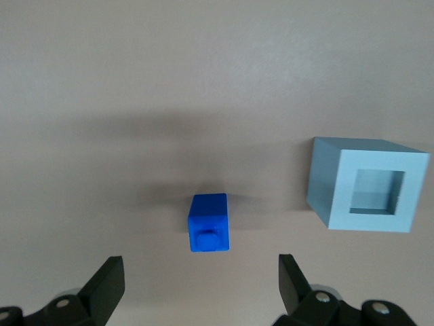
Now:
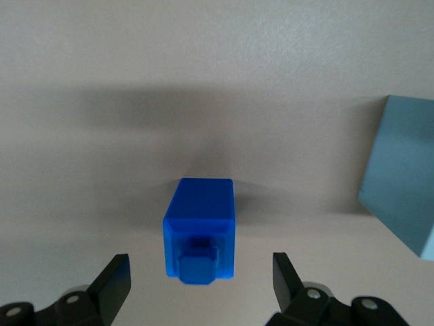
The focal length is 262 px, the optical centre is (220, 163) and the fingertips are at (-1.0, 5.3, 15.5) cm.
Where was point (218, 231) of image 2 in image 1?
[219, 221]
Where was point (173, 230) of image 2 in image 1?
[194, 223]
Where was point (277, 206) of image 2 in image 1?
[254, 208]
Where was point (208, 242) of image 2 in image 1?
[213, 228]
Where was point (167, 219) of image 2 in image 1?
[190, 217]
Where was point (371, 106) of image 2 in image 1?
[305, 144]
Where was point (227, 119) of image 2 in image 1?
[220, 157]
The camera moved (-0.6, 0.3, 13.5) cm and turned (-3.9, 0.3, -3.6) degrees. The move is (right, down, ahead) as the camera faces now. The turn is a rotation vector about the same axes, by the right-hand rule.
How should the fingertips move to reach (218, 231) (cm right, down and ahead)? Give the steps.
Same point in image 1: (219, 221)
Lens distortion: small
Corrected for the turn = (219, 221) rotated by (3.9, -0.3, 3.6) degrees = (215, 202)
Shift in y = 202 - 231 = -29 px
Pixels from centre = 202 - 163 = 39 px
Depth = (focal length * move down - pixels from centre * move ahead) / shift = (262 * 0.3 - 39 * 13.5) / (-29) = (78.6 - 526.5) / (-29) = -447.9 / (-29) = 15.4 cm
Right of the camera = (x - centre x) * depth / focal length = (218 - 220) * 15.4 / 262 = -0.1 cm
Down from the camera = (y - centre y) * depth / focal length = (231 - 163) * 15.4 / 262 = 4.0 cm
Offset = (right, down, depth) - fingertips = (-0.1, 4.0, 15.4) - (-1.0, 5.3, 15.5) = (0.9, -1.3, -0.1) cm
Between the fingers? maybe
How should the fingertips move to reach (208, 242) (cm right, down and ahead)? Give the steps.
Same point in image 1: (213, 228)
Lens distortion: small
Corrected for the turn = (213, 228) rotated by (3.9, -0.3, 3.6) degrees = (208, 209)
Shift in y = 209 - 242 = -33 px
Pixels from centre = 209 - 163 = 46 px
Depth = (focal length * move down - pixels from centre * move ahead) / shift = (262 * 0.3 - 46 * 13.5) / (-33) = (78.6 - 621) / (-33) = -542.4 / (-33) = 16.4 cm
Right of the camera = (x - centre x) * depth / focal length = (208 - 220) * 16.4 / 262 = -0.8 cm
Down from the camera = (y - centre y) * depth / focal length = (242 - 163) * 16.4 / 262 = 4.9 cm
Offset = (right, down, depth) - fingertips = (-0.8, 4.9, 16.4) - (-1.0, 5.3, 15.5) = (0.2, -0.4, 0.9) cm
Between the fingers? maybe
